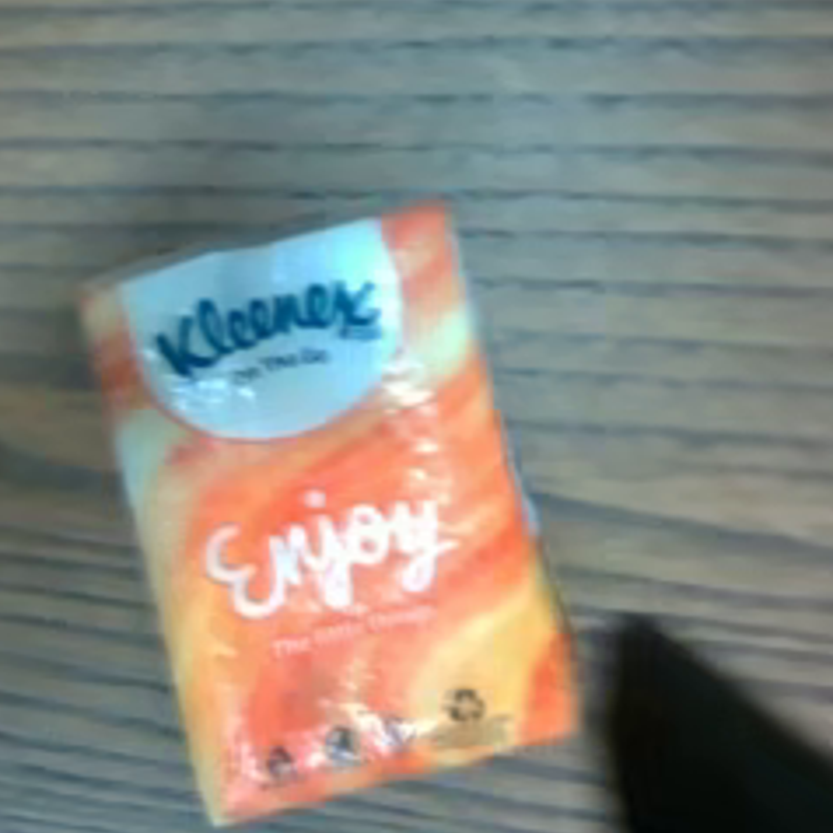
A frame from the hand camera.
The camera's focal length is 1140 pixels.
- the orange-and-white Kleenex tissue pack at (334, 523) major axis length: 2.7 inches
- true width of the orange-and-white Kleenex tissue pack at (334, 523): 1.9 inches
